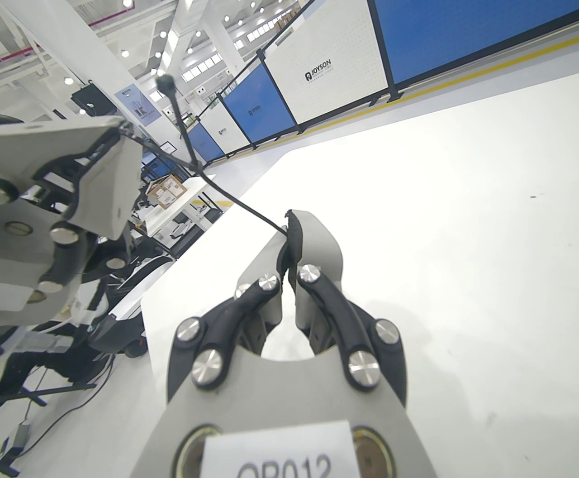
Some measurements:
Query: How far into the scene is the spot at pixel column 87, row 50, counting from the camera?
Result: 344.2 centimeters
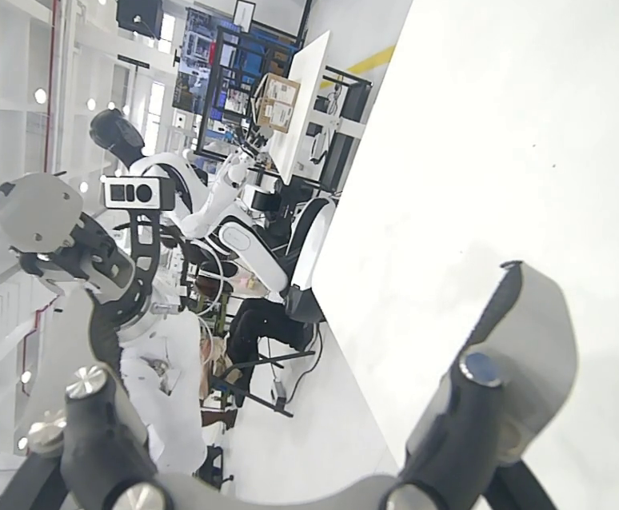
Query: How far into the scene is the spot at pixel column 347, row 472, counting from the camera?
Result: 180.5 centimeters
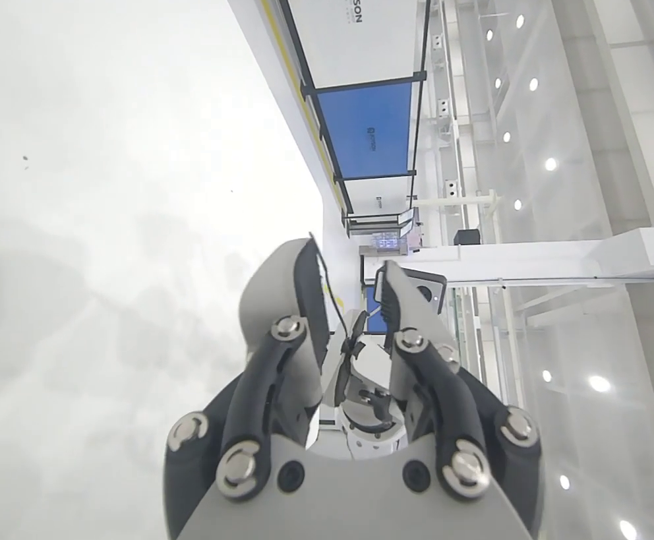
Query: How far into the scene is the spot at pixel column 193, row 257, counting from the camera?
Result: 29.6 centimeters
